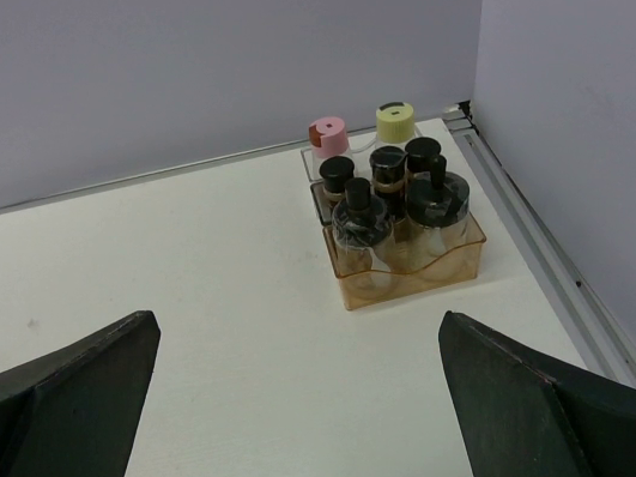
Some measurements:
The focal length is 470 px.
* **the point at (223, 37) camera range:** 67.5 cm
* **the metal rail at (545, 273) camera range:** 54.7 cm
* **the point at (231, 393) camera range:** 48.1 cm
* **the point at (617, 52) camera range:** 44.1 cm
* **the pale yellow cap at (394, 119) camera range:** 57.8 cm
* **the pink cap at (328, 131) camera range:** 58.6 cm
